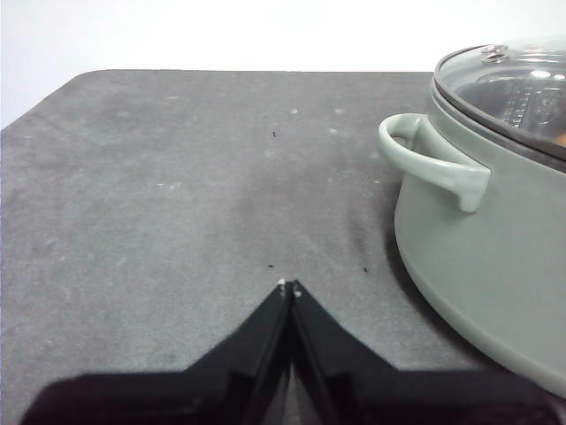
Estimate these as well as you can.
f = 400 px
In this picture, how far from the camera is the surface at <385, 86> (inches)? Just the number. 25.8
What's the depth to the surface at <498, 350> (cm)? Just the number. 21.8
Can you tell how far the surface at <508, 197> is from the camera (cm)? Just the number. 18.7
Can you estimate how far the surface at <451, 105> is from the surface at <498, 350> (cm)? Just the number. 13.4
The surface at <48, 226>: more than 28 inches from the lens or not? No
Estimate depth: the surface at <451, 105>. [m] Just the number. 0.217
